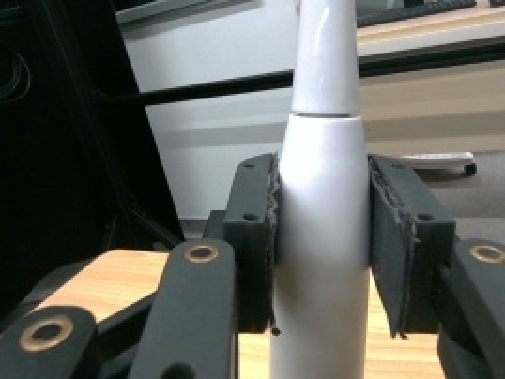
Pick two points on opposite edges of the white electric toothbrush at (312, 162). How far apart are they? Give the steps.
Physical size ≈ 2.0 cm
Edge pixels: (279, 162), (366, 164)
Apparent size = √((366 - 279)² + (164 - 162)²) = 87 px
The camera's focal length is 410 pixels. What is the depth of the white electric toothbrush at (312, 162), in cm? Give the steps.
Distance from the camera = focal length × physical size / apparent size = 410 × 2.0 / 87 = 9.4 cm
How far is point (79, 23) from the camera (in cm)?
136.4
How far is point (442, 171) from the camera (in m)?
1.882
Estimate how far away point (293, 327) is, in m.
0.099
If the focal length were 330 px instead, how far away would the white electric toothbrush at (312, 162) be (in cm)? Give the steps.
Distance from the camera = focal length × physical size / apparent size = 330 × 2.0 / 87 = 7.6 cm
